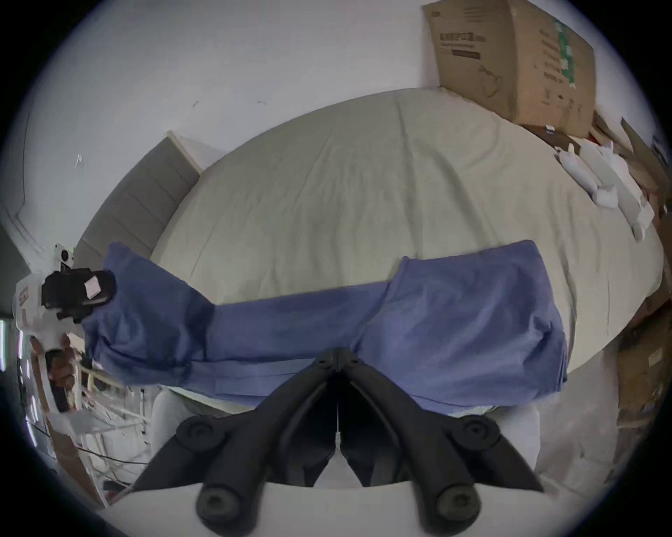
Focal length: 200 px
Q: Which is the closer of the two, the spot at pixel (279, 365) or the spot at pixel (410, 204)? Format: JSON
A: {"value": "spot at pixel (279, 365)"}
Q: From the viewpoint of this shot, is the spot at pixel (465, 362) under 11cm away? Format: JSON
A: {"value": false}
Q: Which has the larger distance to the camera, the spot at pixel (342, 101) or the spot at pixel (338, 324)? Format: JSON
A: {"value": "spot at pixel (342, 101)"}
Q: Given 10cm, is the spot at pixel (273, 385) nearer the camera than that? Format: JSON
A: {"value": false}
